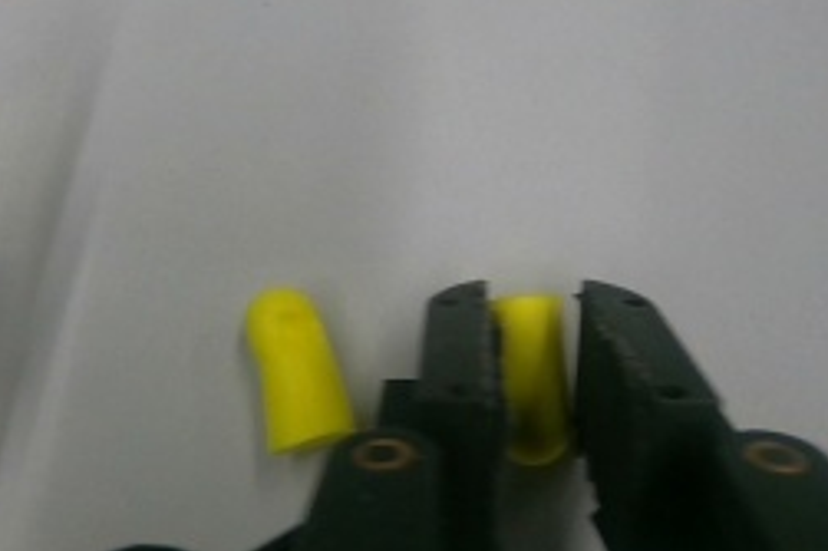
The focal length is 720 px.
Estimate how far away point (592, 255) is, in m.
0.121
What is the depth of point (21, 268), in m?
0.119
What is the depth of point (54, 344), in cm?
11.6
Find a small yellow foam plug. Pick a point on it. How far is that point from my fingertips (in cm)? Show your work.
Where the fingertips would meet: pixel (532, 344), depth: about 11.4 cm
Small yellow foam plug: pixel (308, 414), depth: about 10.2 cm
Ahead = object depth - fingertip depth = 10.2 - 11.4 = -1.2 cm
Right of the fingertips: about -3.3 cm
Down from the fingertips: about 0.9 cm
Straight-line distance = sqrt(ahead^2 + right^2 + down^2) = sqrt((-1.2)^2 + (-3.3)^2 + 0.9^2) = 3.6 cm
